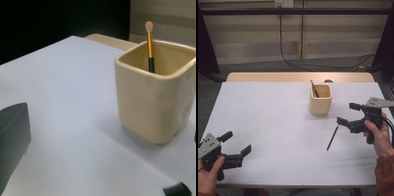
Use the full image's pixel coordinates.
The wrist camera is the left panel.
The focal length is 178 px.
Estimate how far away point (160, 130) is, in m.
0.216
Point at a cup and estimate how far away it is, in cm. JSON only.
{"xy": [158, 95], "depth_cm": 18.5}
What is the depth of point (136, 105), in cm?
21.6
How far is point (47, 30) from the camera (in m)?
0.960
